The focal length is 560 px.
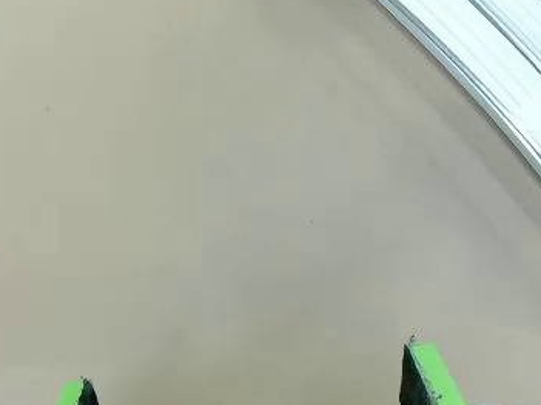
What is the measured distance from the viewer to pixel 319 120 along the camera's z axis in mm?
252

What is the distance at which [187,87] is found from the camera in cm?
26.0

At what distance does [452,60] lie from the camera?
0.243m

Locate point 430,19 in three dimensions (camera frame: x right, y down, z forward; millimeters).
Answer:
(76, -85, 246)

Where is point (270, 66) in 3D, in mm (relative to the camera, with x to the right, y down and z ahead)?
(1, -63, 257)

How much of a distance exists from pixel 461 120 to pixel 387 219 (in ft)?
0.188

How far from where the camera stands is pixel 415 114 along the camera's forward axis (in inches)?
9.77

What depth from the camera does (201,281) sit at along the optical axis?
248 mm

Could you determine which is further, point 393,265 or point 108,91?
point 108,91

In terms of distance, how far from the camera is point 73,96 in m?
0.265

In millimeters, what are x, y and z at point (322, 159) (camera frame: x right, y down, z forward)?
(24, -19, 250)

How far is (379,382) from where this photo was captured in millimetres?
235

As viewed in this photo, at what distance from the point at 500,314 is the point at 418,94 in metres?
0.106

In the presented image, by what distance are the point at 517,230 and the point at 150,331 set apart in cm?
17.3

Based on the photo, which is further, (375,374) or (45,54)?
(45,54)

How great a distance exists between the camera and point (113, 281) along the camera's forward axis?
251 millimetres

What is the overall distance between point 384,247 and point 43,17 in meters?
0.211

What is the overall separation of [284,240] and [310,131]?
5.1cm

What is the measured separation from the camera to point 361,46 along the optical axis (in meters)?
0.254

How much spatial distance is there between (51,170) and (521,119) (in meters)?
0.225

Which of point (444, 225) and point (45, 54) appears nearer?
point (444, 225)
